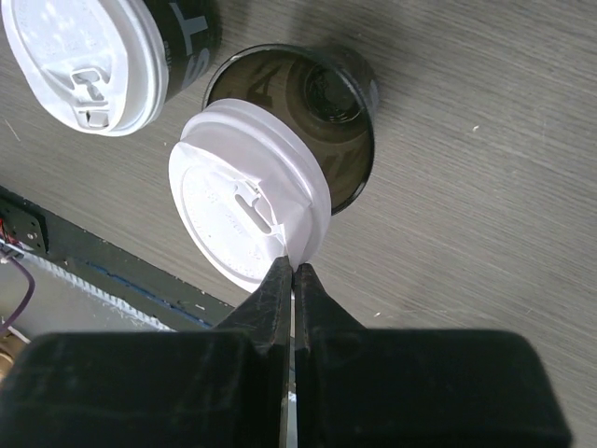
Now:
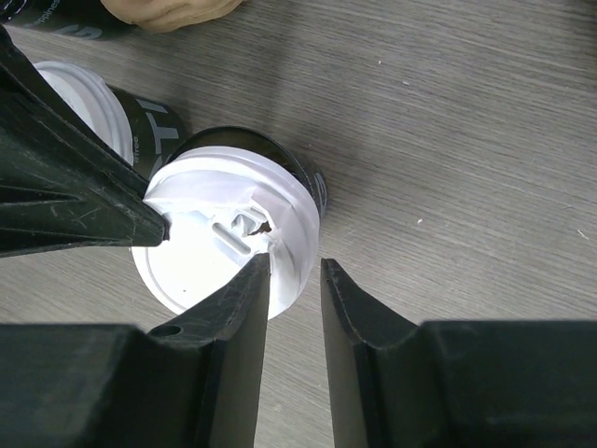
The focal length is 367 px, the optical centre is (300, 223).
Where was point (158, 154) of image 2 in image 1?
[189, 55]
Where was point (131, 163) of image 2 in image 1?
[167, 77]
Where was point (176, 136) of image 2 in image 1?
[205, 26]
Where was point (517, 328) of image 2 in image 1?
on the gripper
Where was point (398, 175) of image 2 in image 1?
[460, 74]
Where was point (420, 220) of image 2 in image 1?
[476, 127]
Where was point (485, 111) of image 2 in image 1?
out of view
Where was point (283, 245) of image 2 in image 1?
moved
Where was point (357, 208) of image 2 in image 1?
[408, 111]
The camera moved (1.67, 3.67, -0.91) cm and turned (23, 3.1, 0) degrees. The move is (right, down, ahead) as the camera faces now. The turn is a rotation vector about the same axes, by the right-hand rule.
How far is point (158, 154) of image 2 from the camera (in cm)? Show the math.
Match in image 1: (189, 55)
Lens distortion: small
Without the rotation = (189, 55) rotated by (-23, -3.1, 0) degrees = (178, 211)
Shift in y = 211 - 154 = 57 px
Pixels from centre = 211 - 223 = -12 px
Depth = (focal length * move down - pixels from centre * move ahead) / shift = (367 * 3.67 - (-12) * (-0.91)) / 57 = (1346.89 - 10.92) / 57 = 1335.97 / 57 = 23.4 cm
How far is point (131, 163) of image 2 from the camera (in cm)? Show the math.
Match in image 1: (167, 77)
Lens distortion: small
Without the rotation = (167, 77) rotated by (-23, -3.1, 0) degrees = (154, 230)
Shift in y = 230 - 163 = 67 px
Pixels from centre = 230 - 223 = 7 px
Depth = (focal length * move down - pixels from centre * move ahead) / shift = (367 * 3.67 - 7 * (-0.91)) / 67 = (1346.89 - (-6.37)) / 67 = 1353.26 / 67 = 20.2 cm
